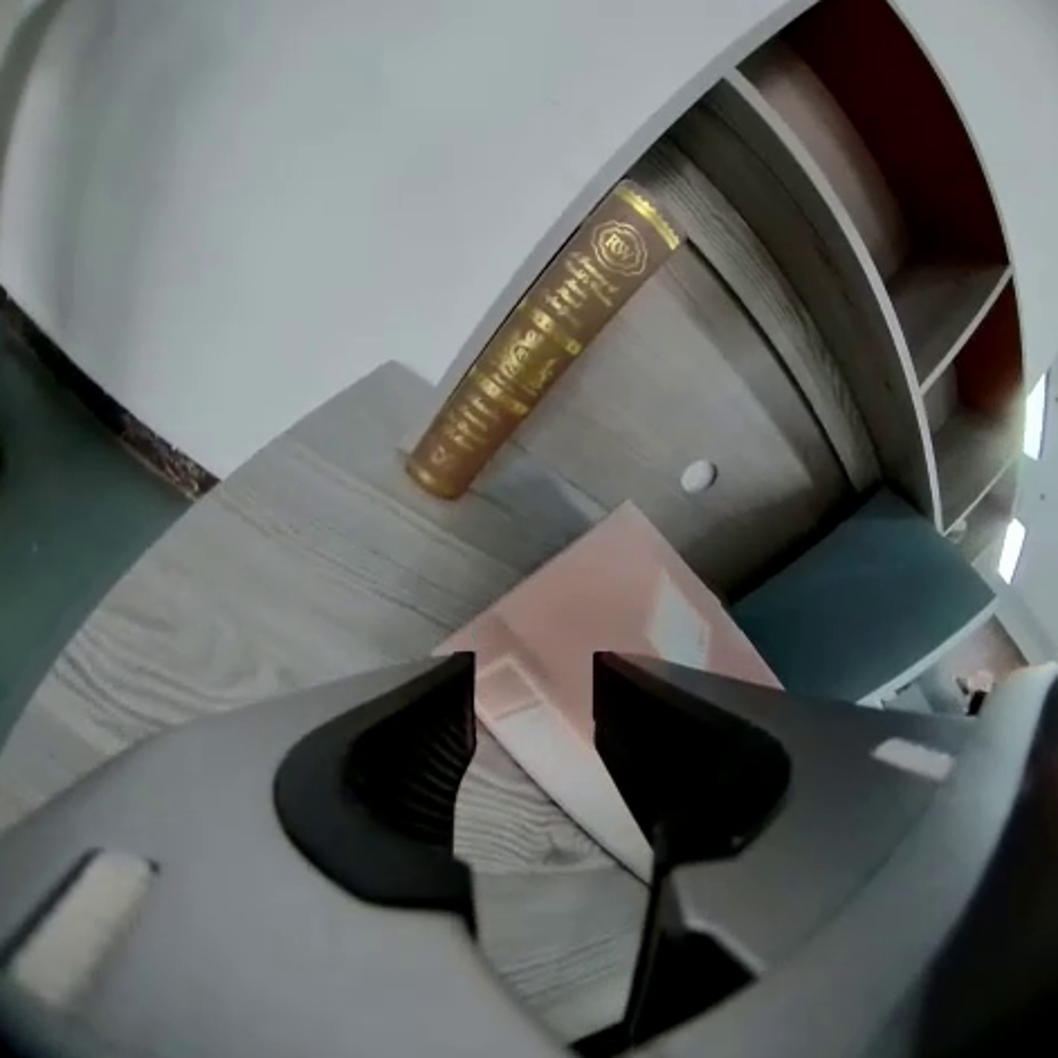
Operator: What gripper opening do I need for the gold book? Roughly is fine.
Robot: 4 centimeters
